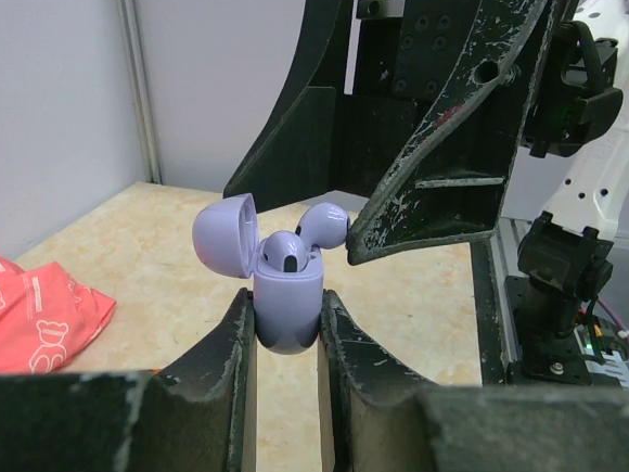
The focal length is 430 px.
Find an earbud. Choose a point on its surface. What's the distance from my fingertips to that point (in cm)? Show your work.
Where the fingertips would meet: at (291, 300), depth ≈ 14.9 cm
Earbud: at (324, 222), depth ≈ 12.9 cm
Ahead = object depth − fingertip depth = 12.9 − 14.9 = -2.0 cm
Right of the fingertips ≈ 1.0 cm
Down from the fingertips ≈ -2.6 cm
Distance = √(ahead² + right² + down²) = √((-2.0)² + 1.0² + (-2.6)²) = 3.4 cm
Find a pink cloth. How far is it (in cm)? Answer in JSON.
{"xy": [7, 318], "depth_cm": 45.3}
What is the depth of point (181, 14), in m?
0.797
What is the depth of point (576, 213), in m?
0.445
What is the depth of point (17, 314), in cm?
45.8
